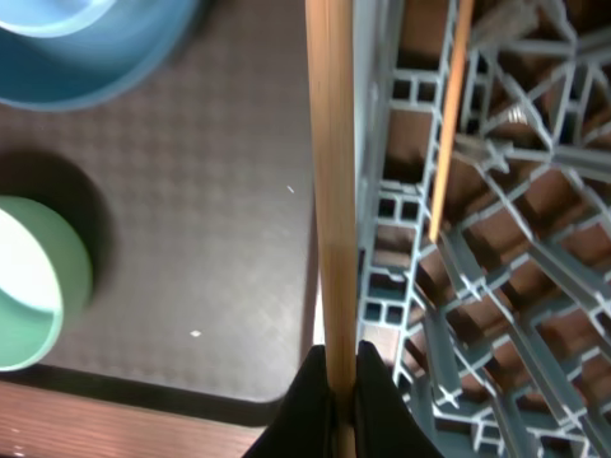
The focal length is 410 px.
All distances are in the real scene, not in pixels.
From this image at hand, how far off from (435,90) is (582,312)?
161 millimetres

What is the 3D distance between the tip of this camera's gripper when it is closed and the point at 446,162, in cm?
16.1

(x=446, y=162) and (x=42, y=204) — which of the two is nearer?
(x=446, y=162)

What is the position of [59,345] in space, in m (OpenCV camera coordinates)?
(-0.190, 0.090, 0.333)

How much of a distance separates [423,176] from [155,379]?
0.816 ft

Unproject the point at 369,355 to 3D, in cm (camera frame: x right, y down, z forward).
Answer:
(1.3, 2.5, 8.1)

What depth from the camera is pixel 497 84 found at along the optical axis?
21.3 centimetres

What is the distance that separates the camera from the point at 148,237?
0.292 meters

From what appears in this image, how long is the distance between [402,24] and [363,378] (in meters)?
0.210

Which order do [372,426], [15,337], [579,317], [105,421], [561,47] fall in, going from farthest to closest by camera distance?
[105,421], [15,337], [579,317], [561,47], [372,426]

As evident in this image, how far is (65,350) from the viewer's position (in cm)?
33.3

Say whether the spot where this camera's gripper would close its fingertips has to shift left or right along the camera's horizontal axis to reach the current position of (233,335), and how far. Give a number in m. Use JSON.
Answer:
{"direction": "left", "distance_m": 0.057}

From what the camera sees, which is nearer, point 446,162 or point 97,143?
point 446,162

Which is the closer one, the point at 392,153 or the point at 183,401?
the point at 392,153

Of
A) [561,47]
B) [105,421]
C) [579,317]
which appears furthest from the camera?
[105,421]

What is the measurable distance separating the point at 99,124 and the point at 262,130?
110 millimetres

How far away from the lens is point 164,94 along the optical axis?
0.264 metres

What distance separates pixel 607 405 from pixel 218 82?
1.032 ft

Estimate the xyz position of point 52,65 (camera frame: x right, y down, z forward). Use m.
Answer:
(-0.153, -0.099, 0.259)

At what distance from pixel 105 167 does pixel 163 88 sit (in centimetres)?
6.9

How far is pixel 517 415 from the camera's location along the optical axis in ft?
0.809

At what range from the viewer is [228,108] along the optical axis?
0.846ft

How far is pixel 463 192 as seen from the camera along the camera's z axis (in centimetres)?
24.1

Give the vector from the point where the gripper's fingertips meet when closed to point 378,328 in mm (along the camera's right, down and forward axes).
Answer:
(43, 32, 178)

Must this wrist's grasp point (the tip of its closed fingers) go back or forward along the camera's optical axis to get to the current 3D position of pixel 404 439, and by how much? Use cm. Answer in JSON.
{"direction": "back", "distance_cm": 3.8}

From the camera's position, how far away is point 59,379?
1.107 feet

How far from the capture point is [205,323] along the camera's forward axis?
30.1 centimetres
